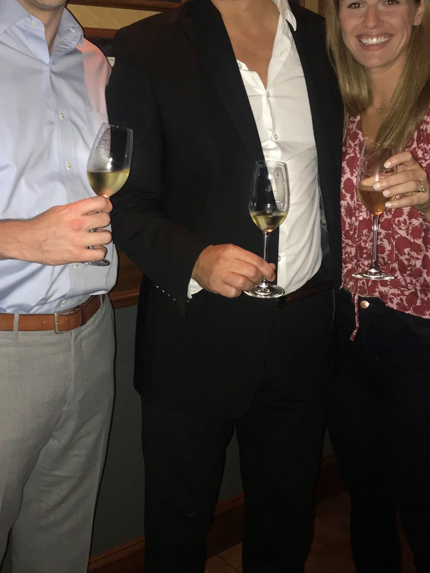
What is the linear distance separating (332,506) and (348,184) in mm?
1751

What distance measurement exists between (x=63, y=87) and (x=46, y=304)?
1.84 feet

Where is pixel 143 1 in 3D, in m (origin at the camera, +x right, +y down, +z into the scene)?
(-0.25, -0.98, 2.10)

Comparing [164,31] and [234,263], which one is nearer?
[234,263]

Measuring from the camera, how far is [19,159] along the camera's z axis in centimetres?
149

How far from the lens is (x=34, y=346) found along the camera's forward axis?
5.16 feet

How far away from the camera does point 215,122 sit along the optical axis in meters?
1.62

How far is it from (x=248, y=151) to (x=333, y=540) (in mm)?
1861

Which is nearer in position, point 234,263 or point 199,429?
point 234,263

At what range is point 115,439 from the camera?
235 centimetres

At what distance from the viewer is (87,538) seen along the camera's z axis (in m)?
1.89

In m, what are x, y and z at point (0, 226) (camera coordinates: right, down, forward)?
(-0.47, -0.13, 1.38)

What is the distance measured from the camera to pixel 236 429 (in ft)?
6.41

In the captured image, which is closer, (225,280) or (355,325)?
(225,280)

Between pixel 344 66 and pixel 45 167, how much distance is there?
979 millimetres

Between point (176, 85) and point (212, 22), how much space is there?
0.23 meters

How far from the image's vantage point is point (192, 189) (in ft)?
5.40

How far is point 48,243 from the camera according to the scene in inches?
52.8

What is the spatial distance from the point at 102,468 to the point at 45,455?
19 cm

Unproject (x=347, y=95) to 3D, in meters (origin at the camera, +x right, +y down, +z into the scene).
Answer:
(0.40, -0.59, 1.89)

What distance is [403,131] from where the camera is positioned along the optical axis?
1.71 meters
